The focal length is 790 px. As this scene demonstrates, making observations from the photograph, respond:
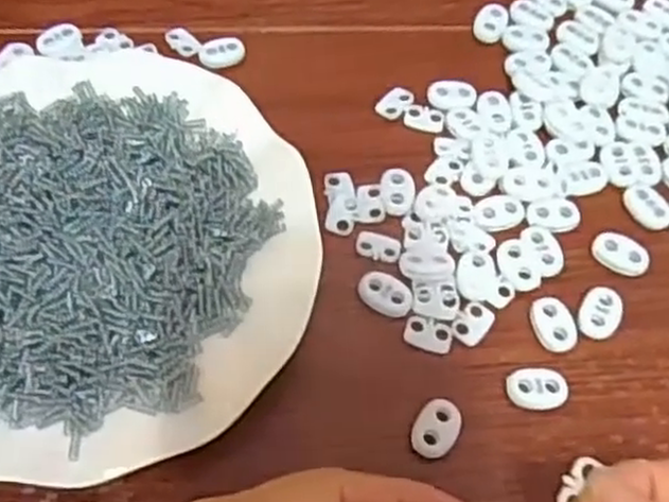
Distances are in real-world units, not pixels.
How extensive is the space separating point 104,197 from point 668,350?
0.237 m

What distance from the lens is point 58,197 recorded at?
31.8 centimetres

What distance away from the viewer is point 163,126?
33.9 cm

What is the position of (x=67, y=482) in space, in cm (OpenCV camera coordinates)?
(-9.0, 7.8, 26.3)

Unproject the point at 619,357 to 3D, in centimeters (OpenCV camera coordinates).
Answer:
(11.2, 4.2, 32.8)

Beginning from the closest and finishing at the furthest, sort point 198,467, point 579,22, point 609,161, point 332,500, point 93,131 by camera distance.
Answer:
point 332,500
point 198,467
point 93,131
point 609,161
point 579,22

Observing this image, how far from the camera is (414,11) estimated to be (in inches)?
16.12

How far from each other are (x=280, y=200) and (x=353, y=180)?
0.043 meters

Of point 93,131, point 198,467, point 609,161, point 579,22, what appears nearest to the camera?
point 198,467

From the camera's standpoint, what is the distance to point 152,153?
0.332 m

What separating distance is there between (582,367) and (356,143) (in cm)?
13.5

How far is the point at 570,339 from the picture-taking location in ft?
1.066

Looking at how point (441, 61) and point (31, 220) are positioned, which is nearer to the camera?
point (31, 220)

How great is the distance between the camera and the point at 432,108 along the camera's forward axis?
37.6 centimetres

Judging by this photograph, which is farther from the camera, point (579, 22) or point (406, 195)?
point (579, 22)

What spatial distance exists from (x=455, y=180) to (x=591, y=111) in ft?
0.249

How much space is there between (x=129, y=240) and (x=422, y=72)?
6.62 inches

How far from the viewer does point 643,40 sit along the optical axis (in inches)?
15.87

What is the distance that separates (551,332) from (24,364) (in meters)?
0.204

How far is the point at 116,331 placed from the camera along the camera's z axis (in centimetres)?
29.7

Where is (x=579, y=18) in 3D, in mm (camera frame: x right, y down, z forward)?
(123, -117, 409)

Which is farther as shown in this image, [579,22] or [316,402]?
[579,22]

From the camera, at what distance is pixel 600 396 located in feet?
1.050
